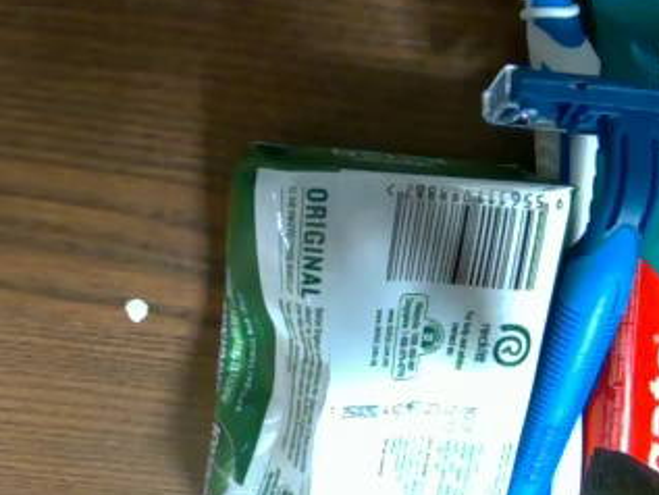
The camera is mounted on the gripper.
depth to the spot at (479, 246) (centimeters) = 11.6
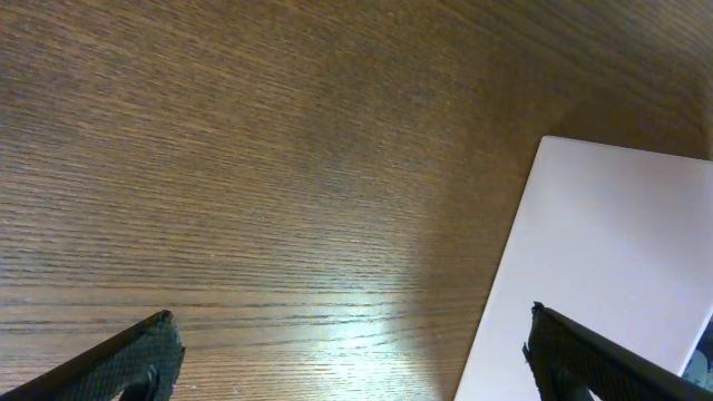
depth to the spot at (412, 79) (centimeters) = 16.0
